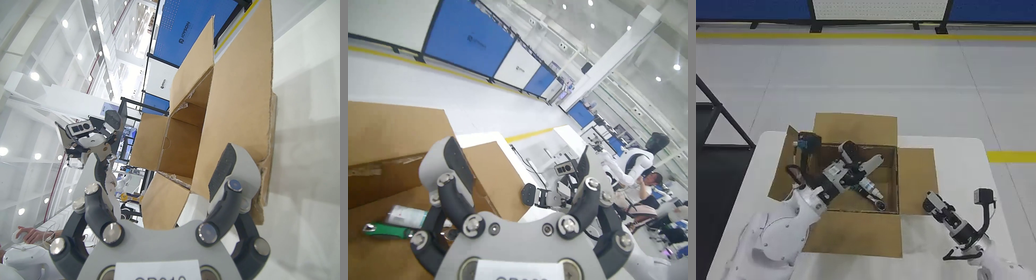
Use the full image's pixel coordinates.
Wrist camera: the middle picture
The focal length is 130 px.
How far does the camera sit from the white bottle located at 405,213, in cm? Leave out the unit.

25.7

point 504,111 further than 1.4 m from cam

Yes

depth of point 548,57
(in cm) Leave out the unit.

583.0

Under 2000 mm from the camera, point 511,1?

No

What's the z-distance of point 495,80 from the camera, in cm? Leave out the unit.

320.8

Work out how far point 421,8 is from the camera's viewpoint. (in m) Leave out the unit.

1.379

